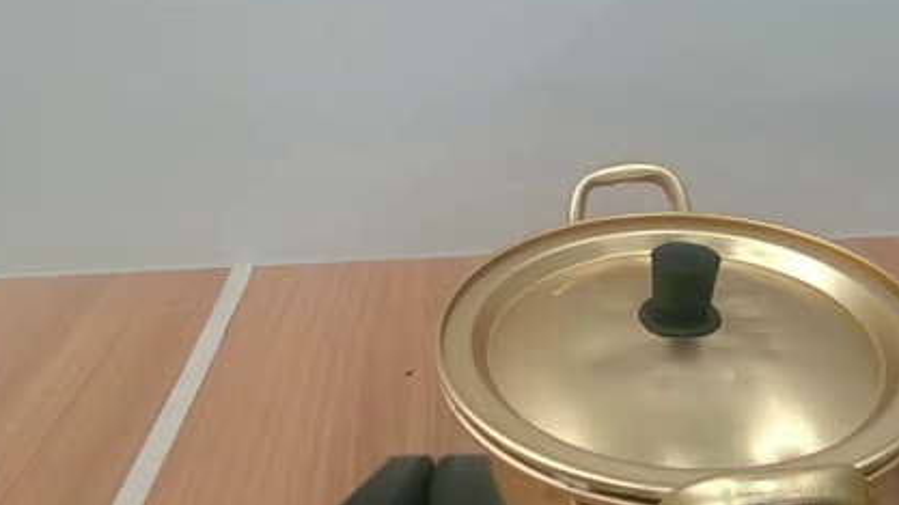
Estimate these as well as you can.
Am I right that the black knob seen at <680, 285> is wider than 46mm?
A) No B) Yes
A) No
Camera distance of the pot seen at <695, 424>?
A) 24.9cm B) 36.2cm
A) 24.9cm
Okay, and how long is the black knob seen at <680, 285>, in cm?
3.2cm
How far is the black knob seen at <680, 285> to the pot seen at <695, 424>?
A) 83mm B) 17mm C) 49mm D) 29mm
C) 49mm
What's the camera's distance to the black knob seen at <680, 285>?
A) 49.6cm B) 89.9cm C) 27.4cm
C) 27.4cm
